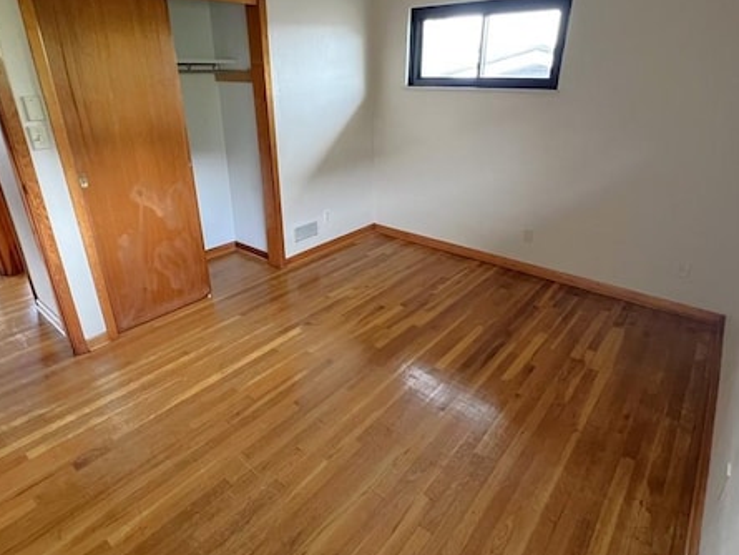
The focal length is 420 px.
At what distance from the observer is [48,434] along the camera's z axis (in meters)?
1.96

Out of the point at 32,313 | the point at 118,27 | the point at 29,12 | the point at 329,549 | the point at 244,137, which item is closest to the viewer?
the point at 329,549

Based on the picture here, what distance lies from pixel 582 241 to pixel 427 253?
126 cm

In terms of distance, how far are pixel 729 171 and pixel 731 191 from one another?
0.39 ft

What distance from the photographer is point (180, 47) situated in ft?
10.3

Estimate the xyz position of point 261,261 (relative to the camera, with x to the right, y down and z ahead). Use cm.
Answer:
(-96, -15, 373)

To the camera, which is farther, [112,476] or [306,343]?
[306,343]

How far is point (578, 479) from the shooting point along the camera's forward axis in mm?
1775

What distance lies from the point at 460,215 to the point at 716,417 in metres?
2.22

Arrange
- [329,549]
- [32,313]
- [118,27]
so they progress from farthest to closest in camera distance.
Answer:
[32,313]
[118,27]
[329,549]

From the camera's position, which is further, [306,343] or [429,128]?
[429,128]

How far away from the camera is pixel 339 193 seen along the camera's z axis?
3.89 m

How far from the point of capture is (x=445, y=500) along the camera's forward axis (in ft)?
5.53

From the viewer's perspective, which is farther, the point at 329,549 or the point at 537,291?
the point at 537,291

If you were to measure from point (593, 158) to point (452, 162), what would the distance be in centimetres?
109

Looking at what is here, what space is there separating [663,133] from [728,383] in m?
1.50

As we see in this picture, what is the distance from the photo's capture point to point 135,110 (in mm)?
2435

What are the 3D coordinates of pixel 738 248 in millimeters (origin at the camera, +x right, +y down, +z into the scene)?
(2193, -180, 2583)

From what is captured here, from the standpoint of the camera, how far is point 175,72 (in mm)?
2548

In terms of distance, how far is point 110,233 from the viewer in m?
2.51

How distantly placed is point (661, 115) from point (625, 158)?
308 millimetres

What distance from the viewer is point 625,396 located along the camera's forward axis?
2205 millimetres

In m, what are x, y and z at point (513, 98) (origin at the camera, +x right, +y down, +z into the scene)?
(1.05, -1.32, 3.09)
